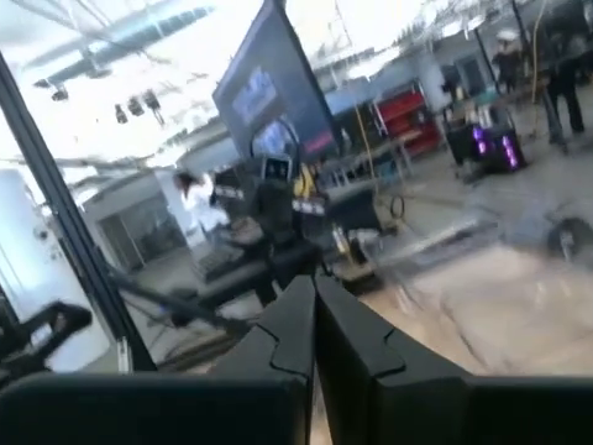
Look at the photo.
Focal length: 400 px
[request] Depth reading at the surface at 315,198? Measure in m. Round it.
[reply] 0.6
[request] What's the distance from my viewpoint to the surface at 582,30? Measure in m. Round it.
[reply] 4.2
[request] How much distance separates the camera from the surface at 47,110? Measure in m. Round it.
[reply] 4.0
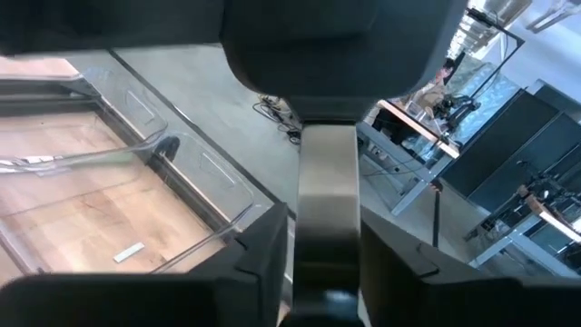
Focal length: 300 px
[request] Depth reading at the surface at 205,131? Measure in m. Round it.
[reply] 2.4
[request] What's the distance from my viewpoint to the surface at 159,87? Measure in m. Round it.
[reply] 2.6
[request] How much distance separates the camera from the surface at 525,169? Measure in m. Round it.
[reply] 4.1
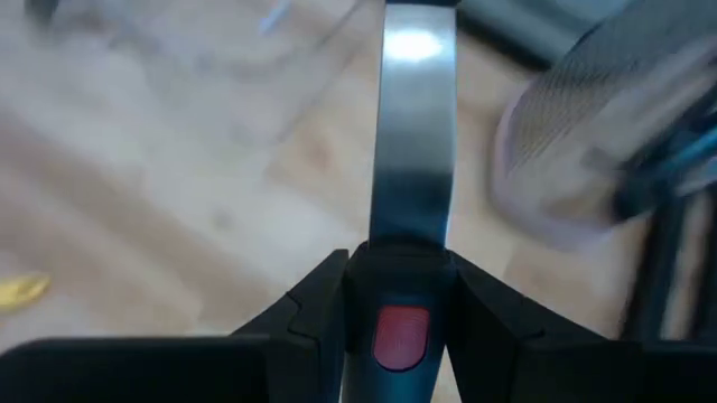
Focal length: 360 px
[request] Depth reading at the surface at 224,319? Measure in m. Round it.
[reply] 0.3
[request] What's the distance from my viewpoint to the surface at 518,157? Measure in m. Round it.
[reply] 0.3
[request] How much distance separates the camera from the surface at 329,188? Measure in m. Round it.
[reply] 0.3
